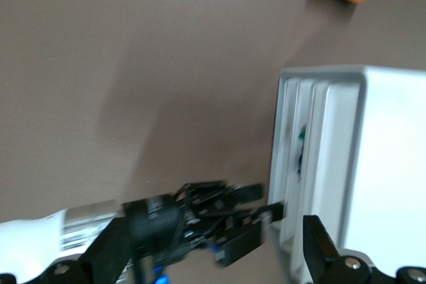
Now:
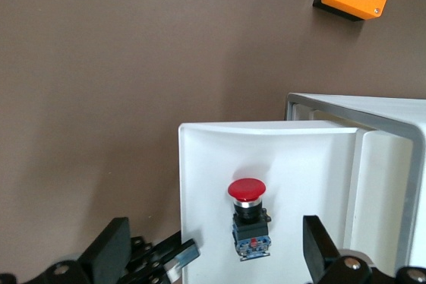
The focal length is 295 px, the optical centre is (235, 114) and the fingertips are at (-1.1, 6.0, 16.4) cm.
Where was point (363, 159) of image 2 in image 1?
[327, 113]
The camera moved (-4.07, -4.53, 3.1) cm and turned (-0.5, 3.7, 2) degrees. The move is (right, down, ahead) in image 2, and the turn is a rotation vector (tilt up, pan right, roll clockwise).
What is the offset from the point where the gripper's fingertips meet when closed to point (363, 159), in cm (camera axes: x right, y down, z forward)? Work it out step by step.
Same point in image 1: (327, 113)
Lens distortion: small
Corrected for the turn = (327, 113) rotated by (0.5, -3.7, -2) degrees = (306, 108)
Shift in x = 306 - 363 = -57 px
Pixels from centre = 306 - 235 = 71 px
Depth = (focal length * move right - pixels from centre * move ahead) / shift = (295 * (-4.07) - 71 * 3.1) / (-57) = (-1200.65 - 220.1) / (-57) = -1420.75 / (-57) = 24.9 cm
Right of the camera = (x - centre x) * depth / focal length = (363 - 235) * 24.9 / 295 = 10.8 cm
Down from the camera = (y - centre y) * depth / focal length = (159 - 114) * 24.9 / 295 = 3.8 cm
From the fingertips = (right, down, depth) - fingertips = (10.8, 3.8, 24.9) - (-1.1, 6.0, 16.4) = (11.9, -2.2, 8.5) cm
If I closed now, would that point be between the fingertips? no
